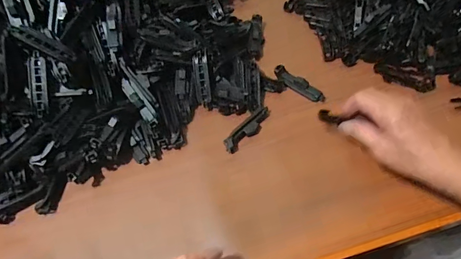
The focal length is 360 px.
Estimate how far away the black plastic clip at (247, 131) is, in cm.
45.5
